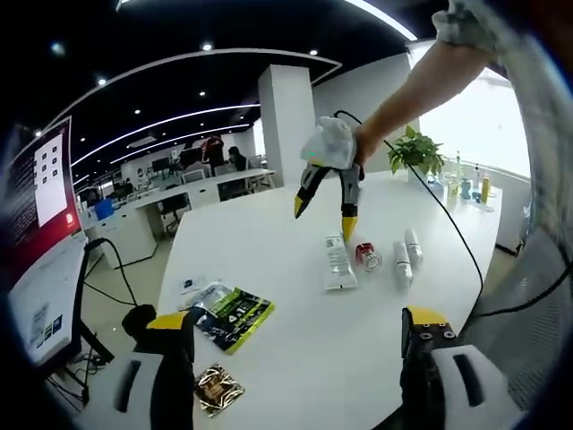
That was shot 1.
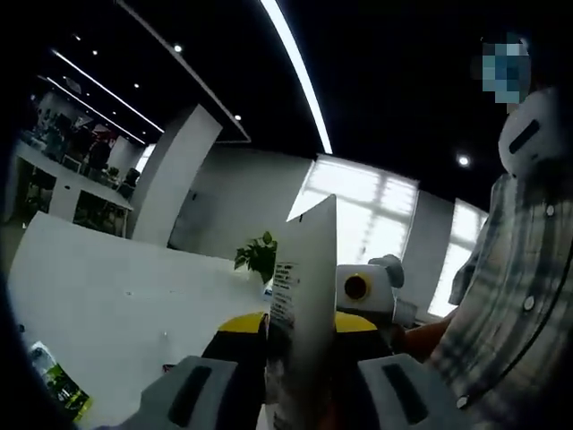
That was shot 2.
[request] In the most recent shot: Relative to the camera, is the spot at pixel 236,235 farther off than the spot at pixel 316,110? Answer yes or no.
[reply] yes
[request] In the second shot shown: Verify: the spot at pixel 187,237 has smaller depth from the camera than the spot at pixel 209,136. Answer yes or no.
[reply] no
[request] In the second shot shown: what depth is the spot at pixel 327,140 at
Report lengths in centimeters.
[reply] It's 228.4 centimeters away.
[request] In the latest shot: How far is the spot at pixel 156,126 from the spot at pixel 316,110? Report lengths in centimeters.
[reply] My estimate is 420.4 centimeters.
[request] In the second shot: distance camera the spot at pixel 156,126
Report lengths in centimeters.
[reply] Close to 330.4 centimeters.
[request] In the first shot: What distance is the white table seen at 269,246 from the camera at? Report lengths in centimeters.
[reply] Maybe 49.2 centimeters.
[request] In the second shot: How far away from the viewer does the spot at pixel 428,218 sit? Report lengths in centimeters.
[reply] Somewhere near 227.4 centimeters.
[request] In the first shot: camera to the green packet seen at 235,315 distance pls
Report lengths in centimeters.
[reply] That's 27.4 centimeters.
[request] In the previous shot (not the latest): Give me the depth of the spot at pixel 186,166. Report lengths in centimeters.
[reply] The depth is 339.6 centimeters.
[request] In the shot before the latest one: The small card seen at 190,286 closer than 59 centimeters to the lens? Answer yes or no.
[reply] yes
